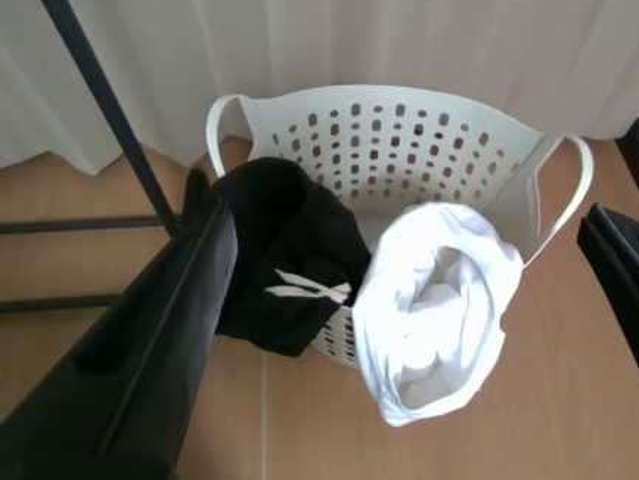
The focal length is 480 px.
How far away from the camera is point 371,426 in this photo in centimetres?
77.4

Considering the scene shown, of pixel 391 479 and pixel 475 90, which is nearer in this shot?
pixel 391 479

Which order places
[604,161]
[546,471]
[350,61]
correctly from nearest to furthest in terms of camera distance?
[546,471]
[350,61]
[604,161]

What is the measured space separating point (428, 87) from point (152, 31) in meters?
0.495

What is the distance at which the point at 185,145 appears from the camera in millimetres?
1007

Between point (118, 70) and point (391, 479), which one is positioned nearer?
point (391, 479)

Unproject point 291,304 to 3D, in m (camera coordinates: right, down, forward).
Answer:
(-0.027, 0.066, 0.498)

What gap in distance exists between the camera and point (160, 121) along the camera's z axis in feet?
3.106

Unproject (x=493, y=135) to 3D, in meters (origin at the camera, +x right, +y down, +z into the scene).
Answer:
(0.261, -0.157, 0.698)

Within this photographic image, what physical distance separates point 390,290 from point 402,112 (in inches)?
13.62

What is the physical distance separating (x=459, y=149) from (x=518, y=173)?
11.5 cm

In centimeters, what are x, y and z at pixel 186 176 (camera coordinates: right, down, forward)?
(-27.5, -13.3, 104.9)

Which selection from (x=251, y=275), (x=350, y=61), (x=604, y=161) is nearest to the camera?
(x=251, y=275)

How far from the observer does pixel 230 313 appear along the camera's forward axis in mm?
517

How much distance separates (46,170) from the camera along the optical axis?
1066 millimetres

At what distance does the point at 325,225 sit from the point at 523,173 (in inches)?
12.17

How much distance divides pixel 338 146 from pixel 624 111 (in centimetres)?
67.2

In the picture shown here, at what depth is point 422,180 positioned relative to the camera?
850 mm

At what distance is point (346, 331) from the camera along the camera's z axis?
60.7 centimetres

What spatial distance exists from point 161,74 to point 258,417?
59.6cm

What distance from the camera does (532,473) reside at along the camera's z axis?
2.389 feet

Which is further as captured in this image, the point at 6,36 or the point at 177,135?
the point at 177,135

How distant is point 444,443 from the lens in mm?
755
